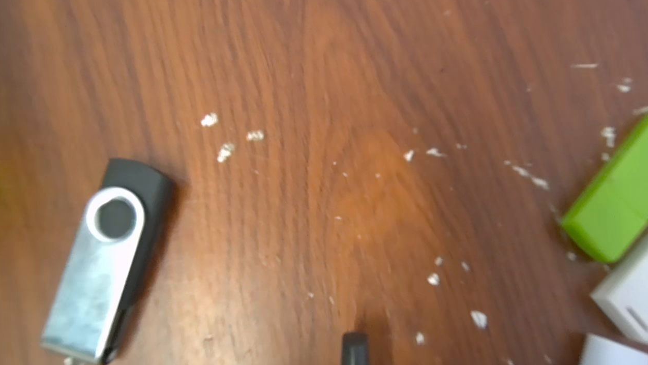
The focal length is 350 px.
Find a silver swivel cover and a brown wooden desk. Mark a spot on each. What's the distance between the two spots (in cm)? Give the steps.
Silver swivel cover: at (107, 261), depth ~ 9.8 cm
Brown wooden desk: at (312, 71), depth ~ 11.7 cm
Difference in the image plane ~ 8.1 cm
Depth difference = 11.7 - 9.8 = 1.9 cm
Distance = sqrt(difference in the image plane**2 + depth difference**2) = sqrt(8.1**2 + 1.9**2) = 8.3 cm
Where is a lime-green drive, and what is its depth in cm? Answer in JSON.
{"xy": [635, 180], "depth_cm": 11.1}
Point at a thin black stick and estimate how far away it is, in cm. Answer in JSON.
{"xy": [353, 355], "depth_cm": 8.8}
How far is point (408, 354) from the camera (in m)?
0.108
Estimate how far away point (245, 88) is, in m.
0.115
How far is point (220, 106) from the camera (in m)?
0.114
